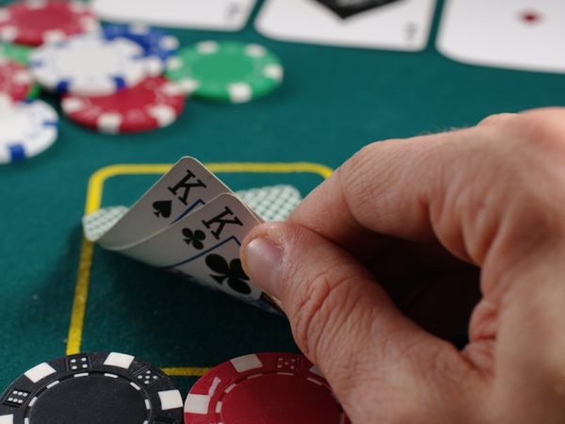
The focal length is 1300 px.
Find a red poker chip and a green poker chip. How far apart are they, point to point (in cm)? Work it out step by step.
Red poker chip: pixel (128, 107), depth ~ 40.2 cm
Green poker chip: pixel (226, 71), depth ~ 42.3 cm
Gap across the image ~ 3.4 cm
Depth gap = 42.3 - 40.2 = 2.1 cm
Total distance = sqrt(gap across the image**2 + depth gap**2) = sqrt(3.4**2 + 2.1**2) = 4.0 cm
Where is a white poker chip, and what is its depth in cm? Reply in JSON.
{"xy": [91, 65], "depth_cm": 42.2}
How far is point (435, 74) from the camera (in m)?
0.427
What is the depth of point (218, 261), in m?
0.303
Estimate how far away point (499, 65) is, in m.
0.433
